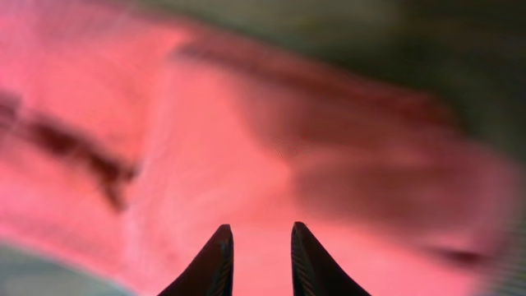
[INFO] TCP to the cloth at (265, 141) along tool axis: 8.3 centimeters
